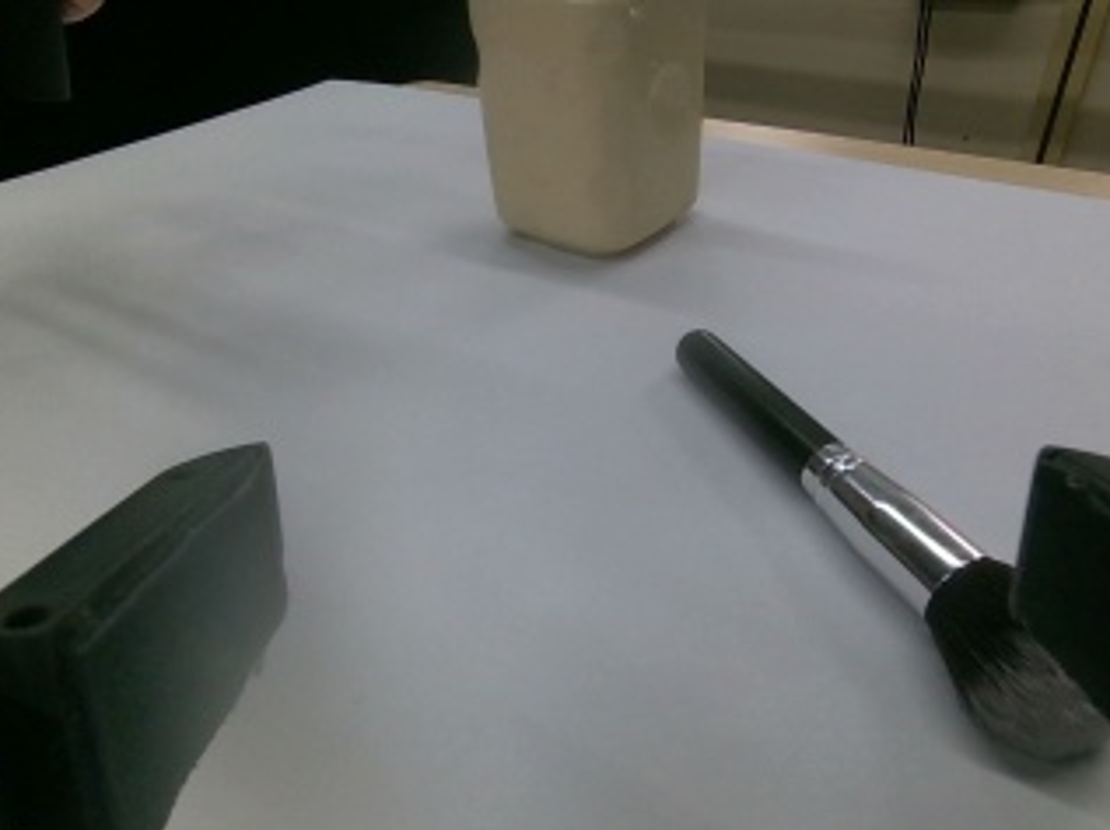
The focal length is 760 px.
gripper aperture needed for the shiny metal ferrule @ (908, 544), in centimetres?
That'd be about 2 centimetres.

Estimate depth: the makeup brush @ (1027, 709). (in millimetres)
Looks like 147 millimetres.

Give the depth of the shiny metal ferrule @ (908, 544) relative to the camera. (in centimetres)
18 centimetres.

